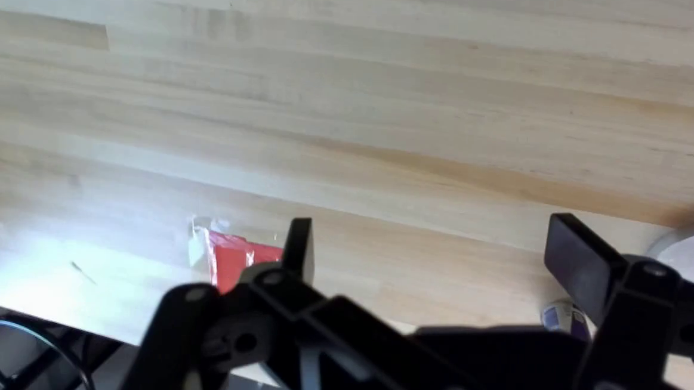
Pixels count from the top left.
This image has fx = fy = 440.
the table near 430,235 z-depth:
56.9 cm
further back: the can near 560,318 or pixel 595,48:
The can near 560,318
deeper object, pixel 74,265 vs pixel 551,63:
Pixel 74,265
pixel 66,11 distance from viewpoint:
56.0 cm
nearer of pixel 320,369 and pixel 233,130:
Pixel 320,369
pixel 469,49 camera range:
45.6 cm
